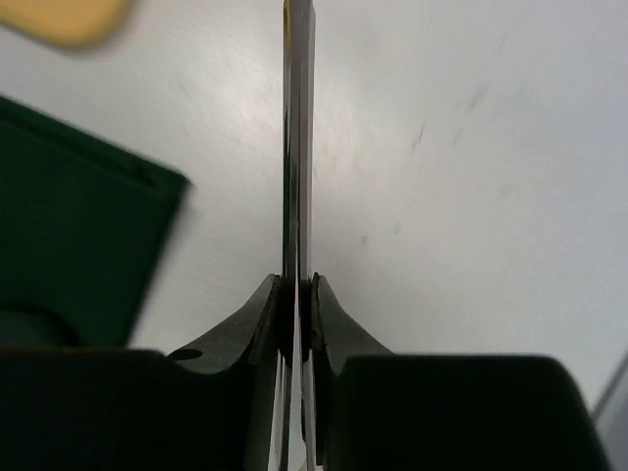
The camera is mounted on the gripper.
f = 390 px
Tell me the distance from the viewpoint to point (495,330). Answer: The camera is 238 mm from point (495,330).
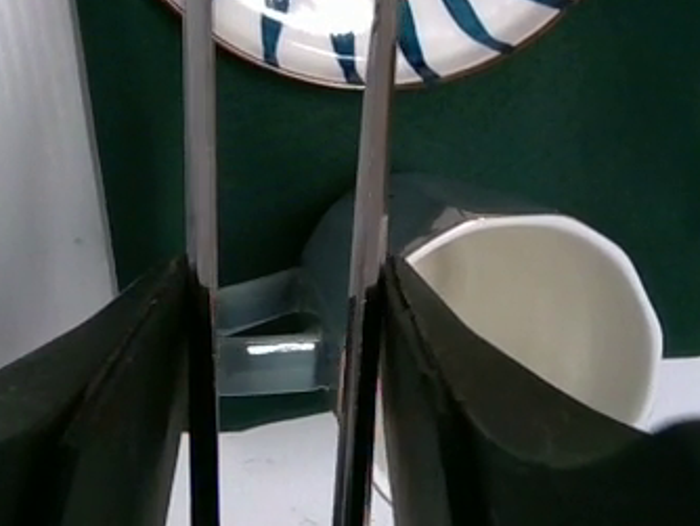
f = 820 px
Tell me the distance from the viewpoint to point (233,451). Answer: The camera is 319 mm from point (233,451).
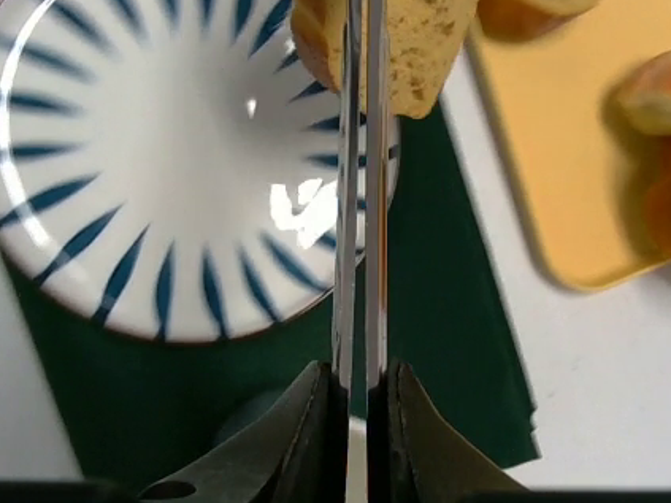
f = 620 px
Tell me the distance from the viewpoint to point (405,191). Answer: The camera is 336 mm from point (405,191).
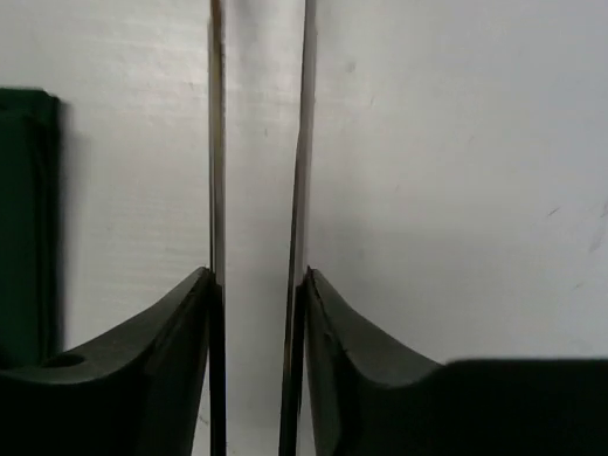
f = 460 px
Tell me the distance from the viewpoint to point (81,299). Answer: The camera is 207 mm from point (81,299).
